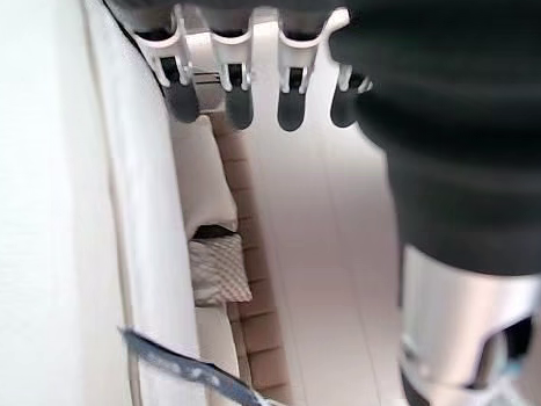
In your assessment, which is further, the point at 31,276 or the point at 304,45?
the point at 31,276

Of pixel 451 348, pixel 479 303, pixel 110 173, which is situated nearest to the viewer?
pixel 479 303

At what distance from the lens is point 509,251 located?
0.242 ft

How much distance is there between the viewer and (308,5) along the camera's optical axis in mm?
69

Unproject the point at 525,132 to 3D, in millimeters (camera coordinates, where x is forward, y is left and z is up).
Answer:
(61, -43, 12)

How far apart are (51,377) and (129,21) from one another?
680 mm

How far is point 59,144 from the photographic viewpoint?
771 millimetres

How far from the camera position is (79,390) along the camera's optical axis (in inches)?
25.54

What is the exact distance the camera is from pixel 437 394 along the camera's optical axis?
20.0 cm

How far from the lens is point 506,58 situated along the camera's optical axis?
0.053 m

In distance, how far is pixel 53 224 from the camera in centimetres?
68.9

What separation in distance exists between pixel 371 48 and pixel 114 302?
92.8 cm

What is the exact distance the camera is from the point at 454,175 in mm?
68

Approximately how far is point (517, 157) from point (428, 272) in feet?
0.152

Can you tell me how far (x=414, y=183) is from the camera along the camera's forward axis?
76mm

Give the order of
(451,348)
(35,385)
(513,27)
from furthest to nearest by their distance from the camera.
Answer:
(35,385)
(451,348)
(513,27)

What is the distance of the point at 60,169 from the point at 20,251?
225 mm

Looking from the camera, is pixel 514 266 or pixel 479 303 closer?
pixel 514 266

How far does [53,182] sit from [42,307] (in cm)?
24.7

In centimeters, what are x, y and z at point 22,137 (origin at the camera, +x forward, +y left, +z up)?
(65.4, 42.9, 11.1)

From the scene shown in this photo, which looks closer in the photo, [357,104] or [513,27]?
[513,27]

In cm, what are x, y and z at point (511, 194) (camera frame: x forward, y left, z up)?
(6.5, -4.3, 0.1)

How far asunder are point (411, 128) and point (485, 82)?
0.015 metres
